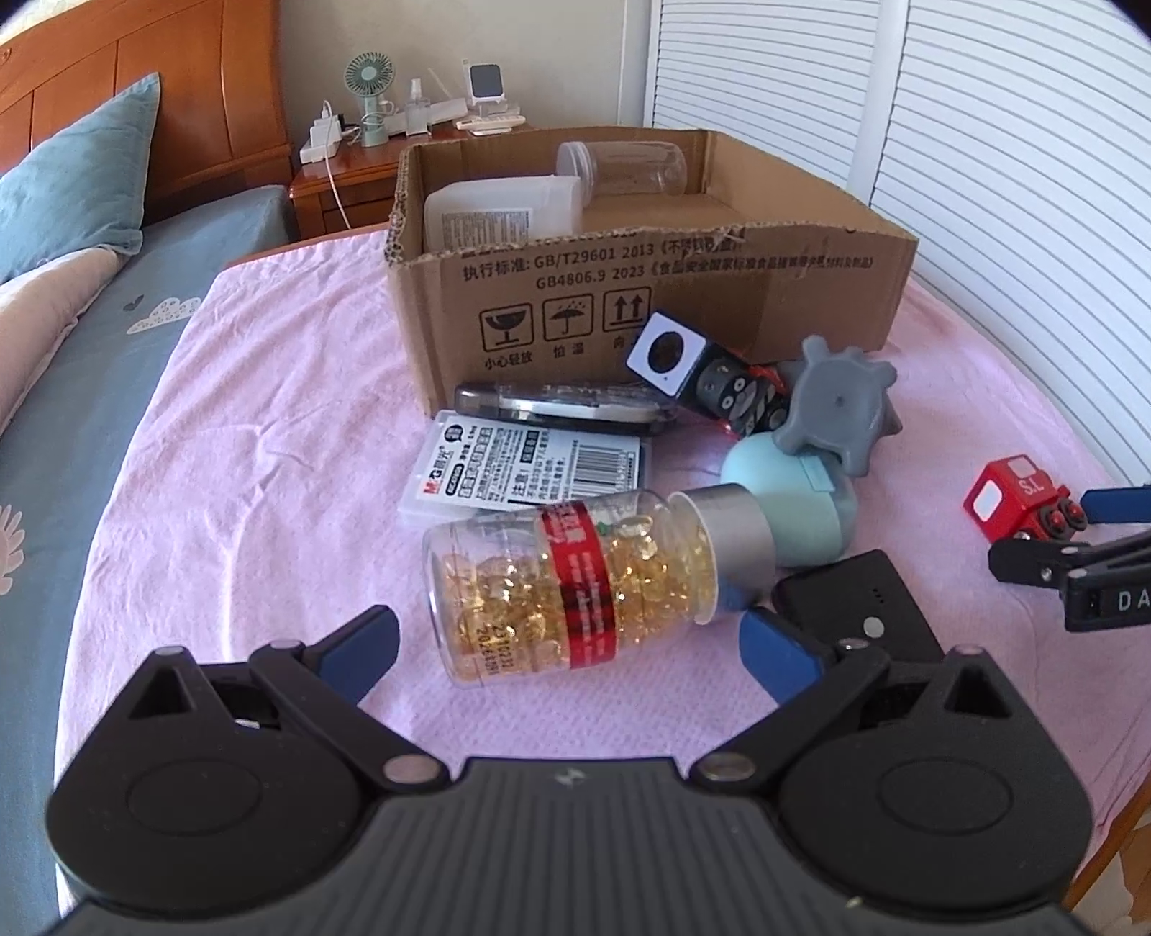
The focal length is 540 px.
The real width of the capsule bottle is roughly 4.3 cm.
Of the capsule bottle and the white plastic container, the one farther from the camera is the white plastic container.
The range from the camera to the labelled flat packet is 19.4 cm.
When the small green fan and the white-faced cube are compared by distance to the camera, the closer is the white-faced cube.
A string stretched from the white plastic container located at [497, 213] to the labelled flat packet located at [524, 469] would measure 15.7 cm.
